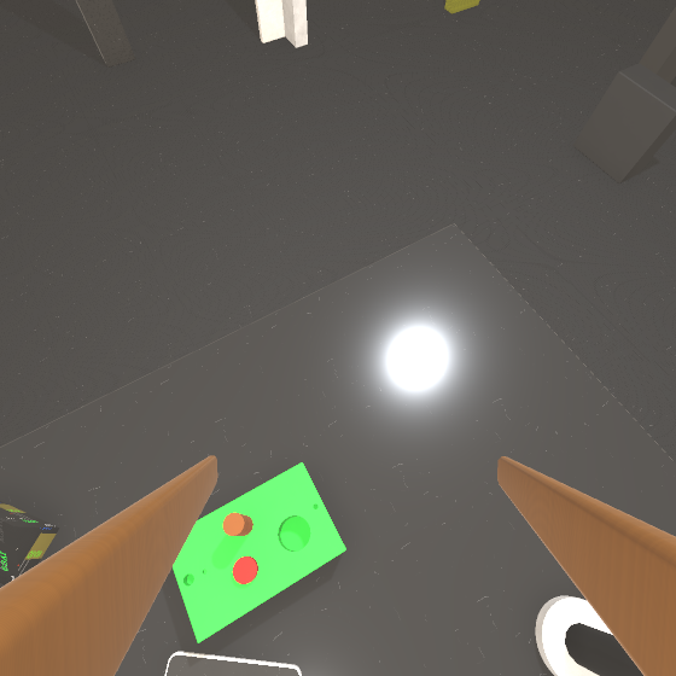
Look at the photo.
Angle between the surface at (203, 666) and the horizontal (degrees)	0
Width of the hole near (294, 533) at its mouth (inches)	1.5
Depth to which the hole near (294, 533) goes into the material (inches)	1.2
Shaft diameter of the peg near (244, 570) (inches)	1.1
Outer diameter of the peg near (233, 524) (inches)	0.9
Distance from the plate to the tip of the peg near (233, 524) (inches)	2.2
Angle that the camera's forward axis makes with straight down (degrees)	26
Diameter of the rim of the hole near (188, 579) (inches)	0.5
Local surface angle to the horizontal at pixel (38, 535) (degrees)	90
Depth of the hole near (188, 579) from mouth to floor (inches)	0.5
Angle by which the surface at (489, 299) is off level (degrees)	0
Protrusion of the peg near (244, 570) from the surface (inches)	0.3
